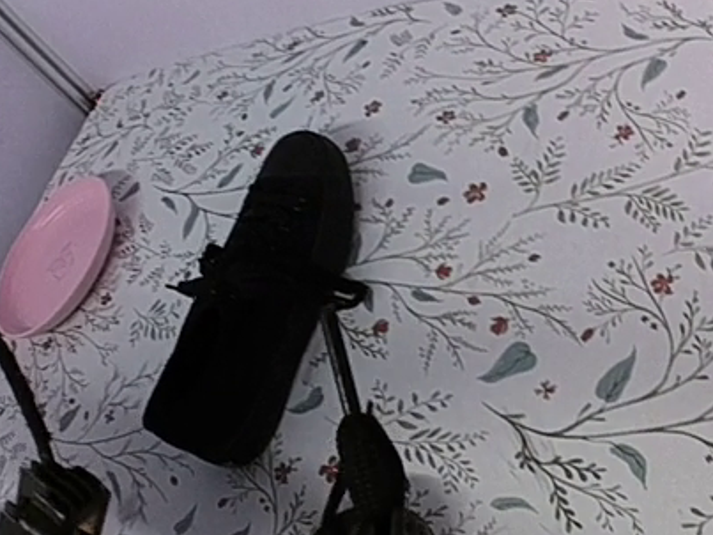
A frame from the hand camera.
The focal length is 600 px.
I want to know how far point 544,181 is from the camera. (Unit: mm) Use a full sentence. Seen from the camera, point 544,181 lies at a depth of 373 mm.
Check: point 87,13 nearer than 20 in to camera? no
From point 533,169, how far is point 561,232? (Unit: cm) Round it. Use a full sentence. In the real scene, point 533,169 and point 561,232 are separated by 5 cm, point to point.
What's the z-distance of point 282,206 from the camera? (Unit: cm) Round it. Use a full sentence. Measured from the camera, point 282,206 is 42 cm away.
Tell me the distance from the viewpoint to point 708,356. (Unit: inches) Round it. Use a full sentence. Looking through the camera, point 708,356 is about 11 in away.
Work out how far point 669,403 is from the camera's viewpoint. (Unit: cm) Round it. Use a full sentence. Point 669,403 sits 27 cm from the camera.
